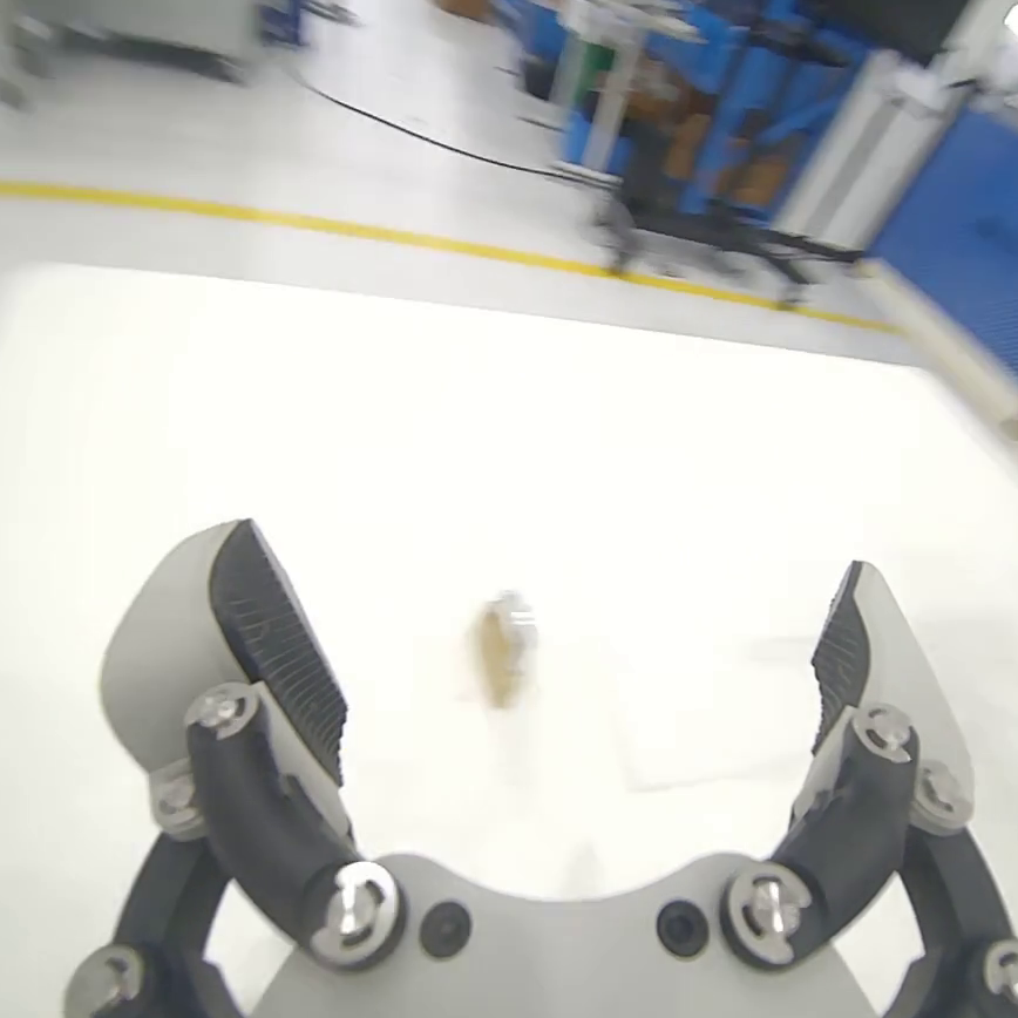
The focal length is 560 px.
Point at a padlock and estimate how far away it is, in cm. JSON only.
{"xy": [501, 652], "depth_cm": 27.2}
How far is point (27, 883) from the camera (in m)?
0.182
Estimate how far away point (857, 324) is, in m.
2.758
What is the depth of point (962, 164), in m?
2.732
